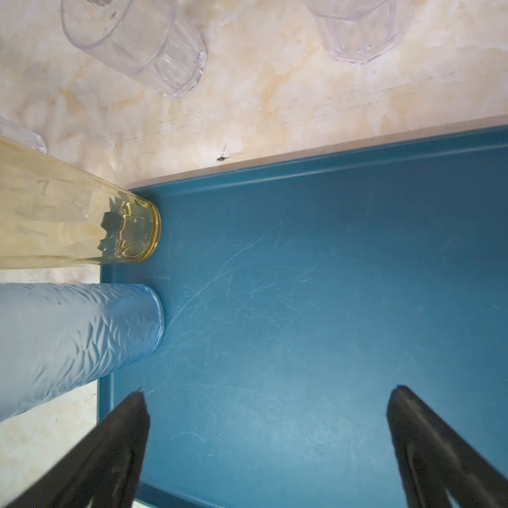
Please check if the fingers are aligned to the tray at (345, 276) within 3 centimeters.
nope

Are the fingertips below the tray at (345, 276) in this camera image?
yep

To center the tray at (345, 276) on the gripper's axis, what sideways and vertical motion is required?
right by 5.5 centimeters; down by 2.5 centimeters

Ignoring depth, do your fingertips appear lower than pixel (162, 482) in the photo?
nope

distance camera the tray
around 21.1 centimeters

